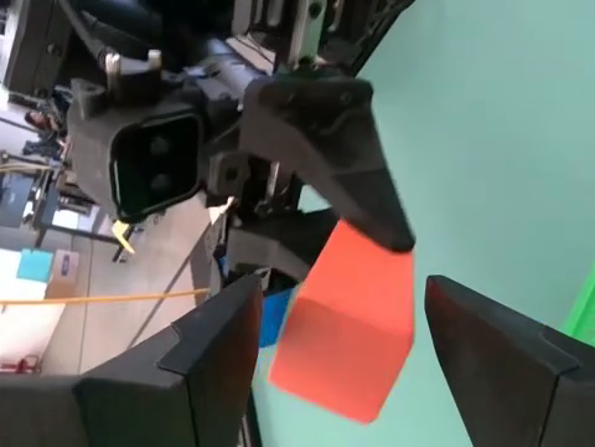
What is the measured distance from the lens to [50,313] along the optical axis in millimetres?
5154

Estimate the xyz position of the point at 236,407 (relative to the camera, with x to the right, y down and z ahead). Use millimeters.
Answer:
(-12, 37, 81)

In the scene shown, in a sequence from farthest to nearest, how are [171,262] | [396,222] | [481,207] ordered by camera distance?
[171,262] → [481,207] → [396,222]

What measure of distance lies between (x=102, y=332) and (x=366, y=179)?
15.451 feet

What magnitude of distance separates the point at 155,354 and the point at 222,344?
11 millimetres

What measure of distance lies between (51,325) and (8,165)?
2330 millimetres

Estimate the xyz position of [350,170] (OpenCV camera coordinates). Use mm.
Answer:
(21, -20, 155)

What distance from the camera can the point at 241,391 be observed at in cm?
8.3

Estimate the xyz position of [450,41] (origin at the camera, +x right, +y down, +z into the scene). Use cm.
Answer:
(14.6, -17.3, 37.6)

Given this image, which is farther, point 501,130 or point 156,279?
point 156,279

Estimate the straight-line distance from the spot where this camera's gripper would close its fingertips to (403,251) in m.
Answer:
0.036

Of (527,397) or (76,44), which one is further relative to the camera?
(76,44)

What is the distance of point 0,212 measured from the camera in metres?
3.691

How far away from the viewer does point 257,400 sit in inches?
18.95

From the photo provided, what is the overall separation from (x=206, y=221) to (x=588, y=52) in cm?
281.0

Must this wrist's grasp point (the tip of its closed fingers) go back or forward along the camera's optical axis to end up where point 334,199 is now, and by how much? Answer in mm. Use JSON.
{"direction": "forward", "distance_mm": 41}

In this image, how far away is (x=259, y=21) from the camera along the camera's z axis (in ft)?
0.550

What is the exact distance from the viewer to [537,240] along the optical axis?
0.269m

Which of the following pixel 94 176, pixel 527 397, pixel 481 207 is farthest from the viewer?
pixel 481 207

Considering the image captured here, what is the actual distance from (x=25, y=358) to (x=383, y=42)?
601.9 centimetres

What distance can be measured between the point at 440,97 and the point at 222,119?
25.7cm

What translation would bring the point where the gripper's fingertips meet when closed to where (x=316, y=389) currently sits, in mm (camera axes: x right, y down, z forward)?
(-9, 21, -10)

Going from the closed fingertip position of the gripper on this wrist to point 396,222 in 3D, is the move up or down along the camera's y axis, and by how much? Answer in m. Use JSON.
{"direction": "up", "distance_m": 0.020}

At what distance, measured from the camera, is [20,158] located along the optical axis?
3.999m

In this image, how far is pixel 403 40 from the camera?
431mm

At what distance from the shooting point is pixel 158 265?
3543 millimetres

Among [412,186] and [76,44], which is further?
[412,186]
